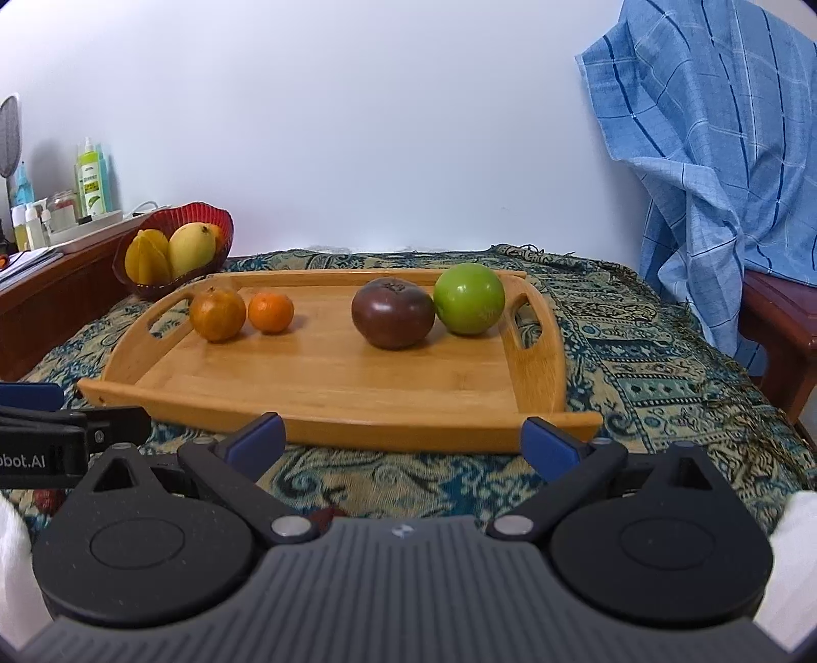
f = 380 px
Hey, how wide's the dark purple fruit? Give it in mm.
My estimate is 61 millimetres.

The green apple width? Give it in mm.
The green apple: about 56 millimetres.

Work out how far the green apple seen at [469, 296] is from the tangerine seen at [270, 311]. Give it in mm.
approx 167 millimetres

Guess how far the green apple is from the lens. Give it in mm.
I'd estimate 289 millimetres.

